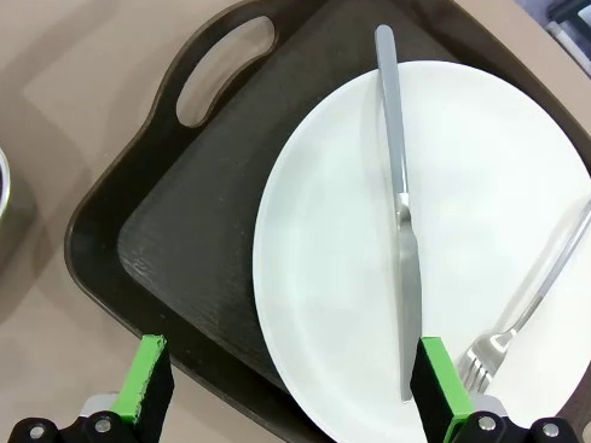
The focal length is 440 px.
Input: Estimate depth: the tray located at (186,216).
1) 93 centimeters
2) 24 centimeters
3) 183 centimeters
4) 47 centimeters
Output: 2) 24 centimeters
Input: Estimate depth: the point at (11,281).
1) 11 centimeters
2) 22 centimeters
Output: 2) 22 centimeters
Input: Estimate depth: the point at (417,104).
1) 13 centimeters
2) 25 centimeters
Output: 2) 25 centimeters
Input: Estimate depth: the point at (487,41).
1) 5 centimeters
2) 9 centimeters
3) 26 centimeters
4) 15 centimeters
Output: 3) 26 centimeters
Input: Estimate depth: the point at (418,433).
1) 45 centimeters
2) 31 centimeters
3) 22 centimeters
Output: 3) 22 centimeters
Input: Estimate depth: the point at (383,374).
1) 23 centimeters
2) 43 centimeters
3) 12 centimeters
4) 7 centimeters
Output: 1) 23 centimeters
